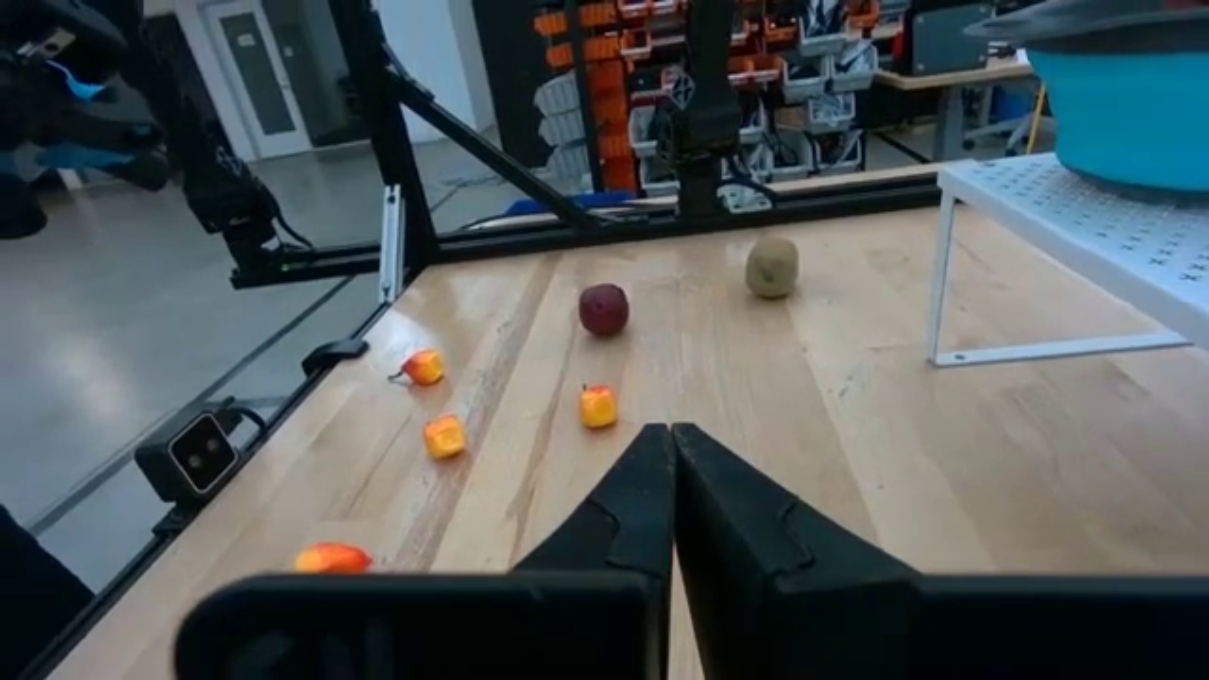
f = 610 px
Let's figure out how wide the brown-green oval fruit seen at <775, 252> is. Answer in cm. 4.5 cm
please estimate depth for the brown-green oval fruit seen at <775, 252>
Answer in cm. 54.1 cm
